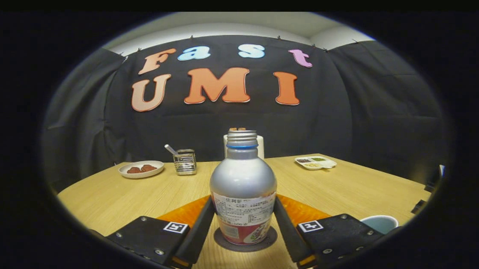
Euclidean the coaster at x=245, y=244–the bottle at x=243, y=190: 94 millimetres
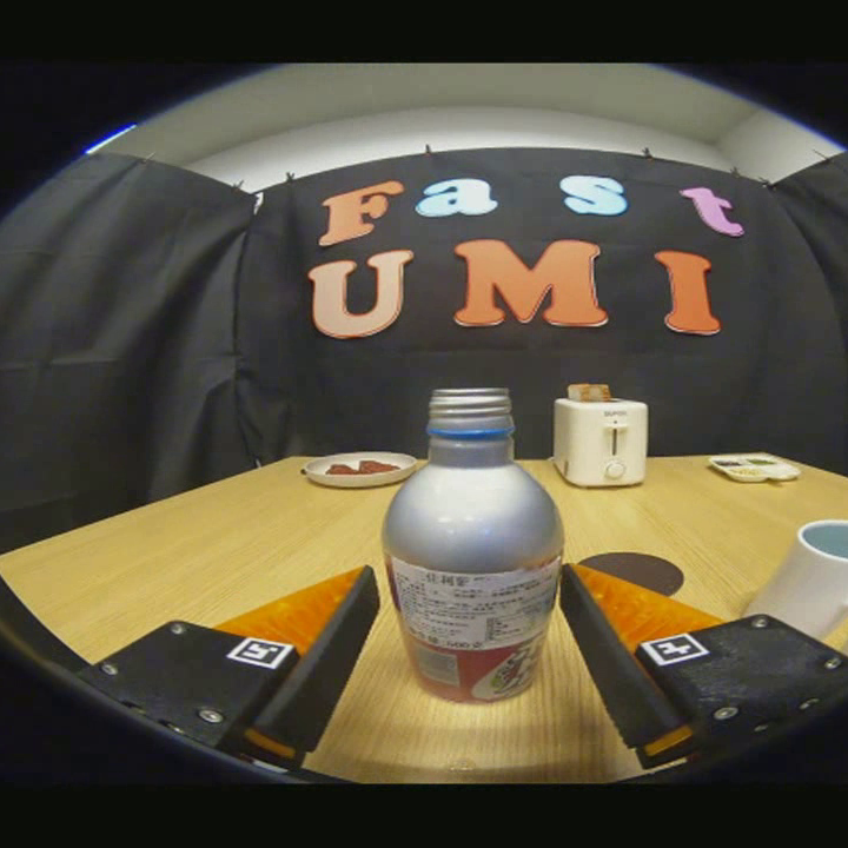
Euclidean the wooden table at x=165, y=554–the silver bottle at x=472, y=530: 398 millimetres
